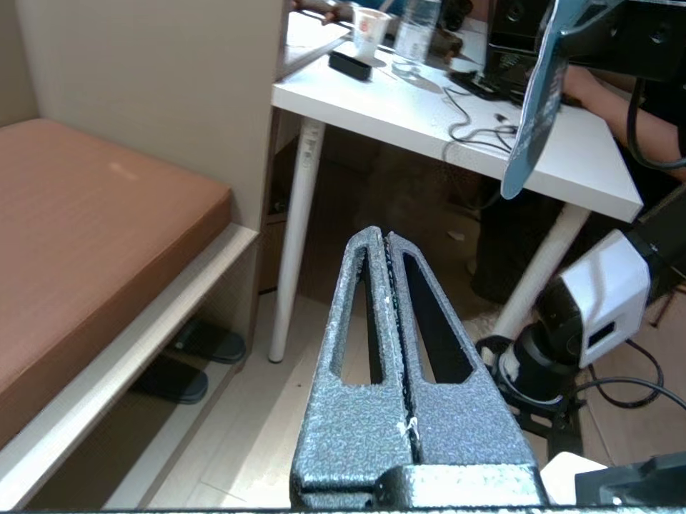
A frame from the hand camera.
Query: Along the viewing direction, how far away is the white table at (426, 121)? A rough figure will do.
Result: Close to 75 centimetres.
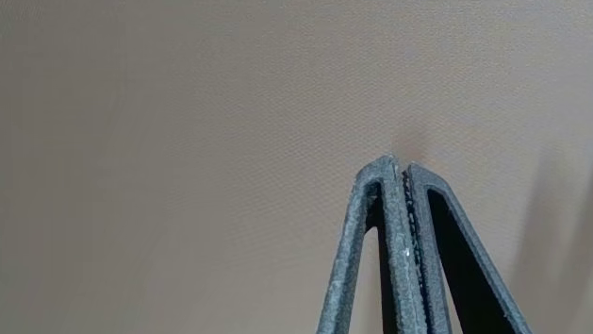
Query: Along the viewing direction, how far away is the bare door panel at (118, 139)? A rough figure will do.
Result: Close to 46 centimetres.
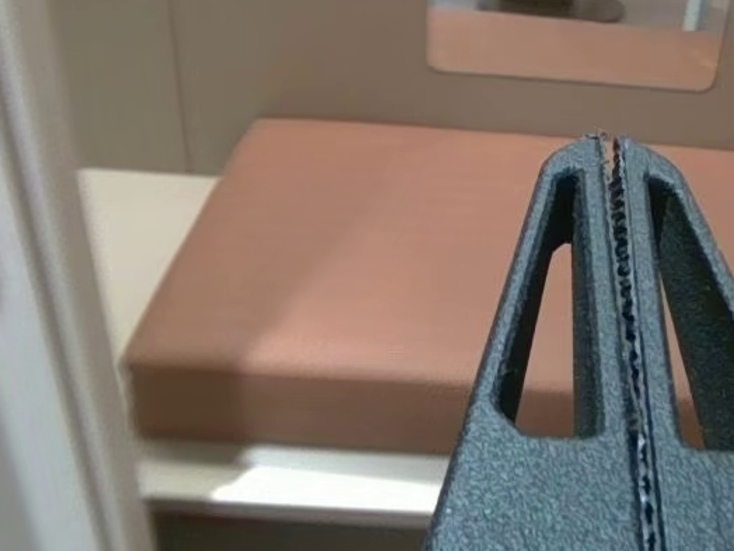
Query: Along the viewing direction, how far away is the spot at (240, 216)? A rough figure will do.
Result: Close to 89 centimetres.
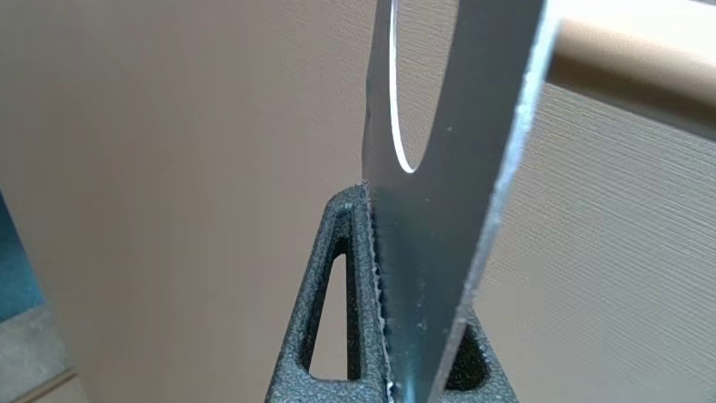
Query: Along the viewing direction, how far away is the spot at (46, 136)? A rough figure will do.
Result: Close to 56 centimetres.
